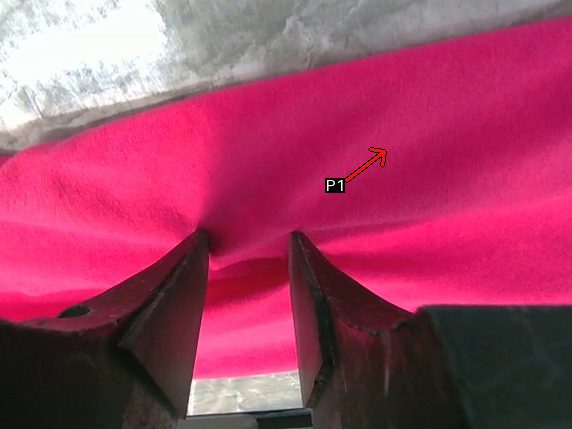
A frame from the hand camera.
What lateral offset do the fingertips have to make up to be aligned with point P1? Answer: Right by 1.7 inches.
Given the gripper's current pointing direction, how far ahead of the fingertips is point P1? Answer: Approximately 0.2 inches.
